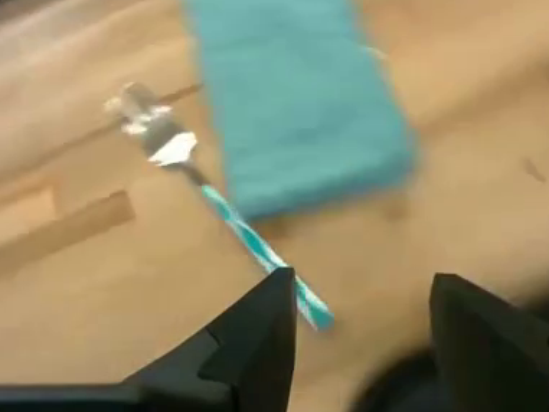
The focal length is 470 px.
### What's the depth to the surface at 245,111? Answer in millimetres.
331 millimetres

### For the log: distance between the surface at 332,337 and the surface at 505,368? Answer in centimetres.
23.8 centimetres

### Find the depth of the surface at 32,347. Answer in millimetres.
335 millimetres

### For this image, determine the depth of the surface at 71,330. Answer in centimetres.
33.2 centimetres

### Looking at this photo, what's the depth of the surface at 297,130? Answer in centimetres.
32.3 centimetres

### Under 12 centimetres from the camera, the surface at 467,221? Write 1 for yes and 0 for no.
0

